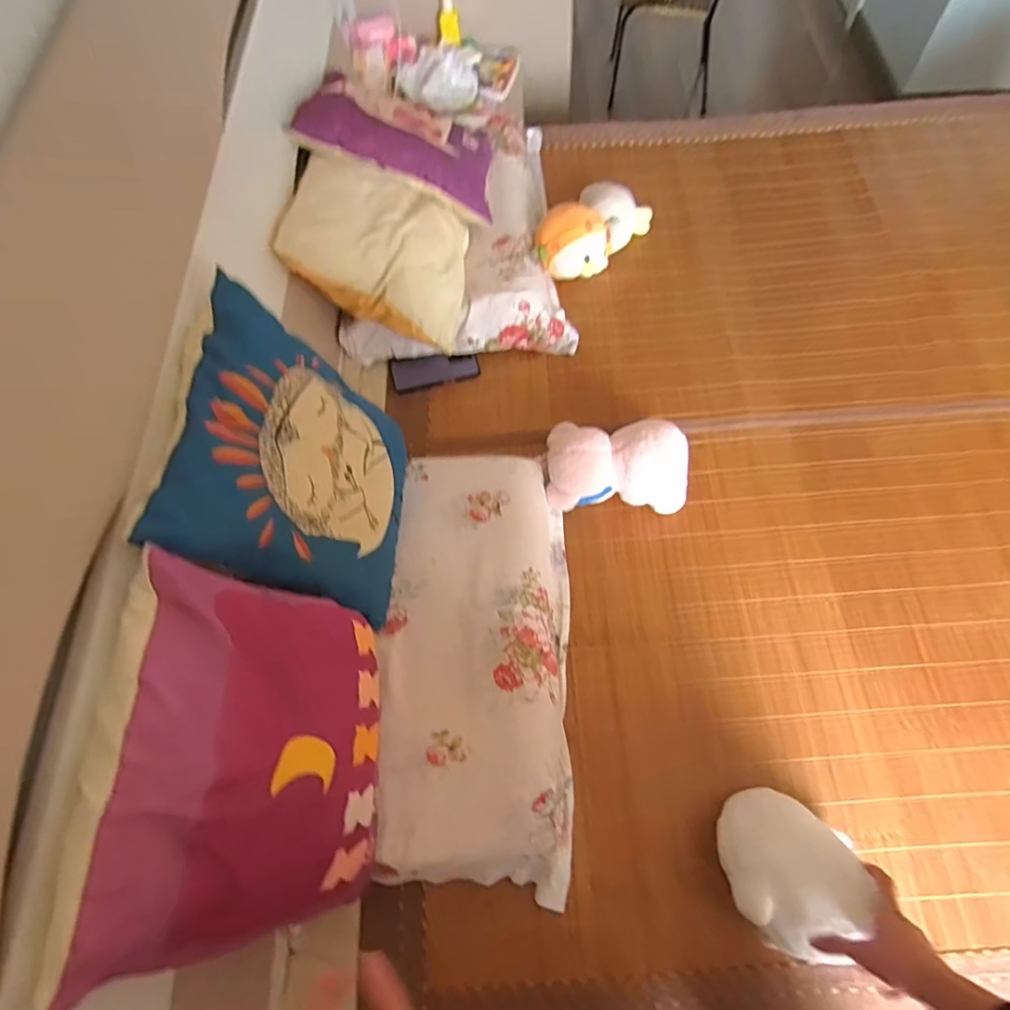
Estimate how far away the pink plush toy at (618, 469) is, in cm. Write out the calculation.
Opposite edges: (545, 466), (688, 466)
Actual size ≈ 23.2 cm
Apparent size = 688 − 545 = 143 px
Focal length ≈ 550 px
Distance = focal length × actual size ÷ apparent size = 550 × 23.2 ÷ 143 = 89.2 cm
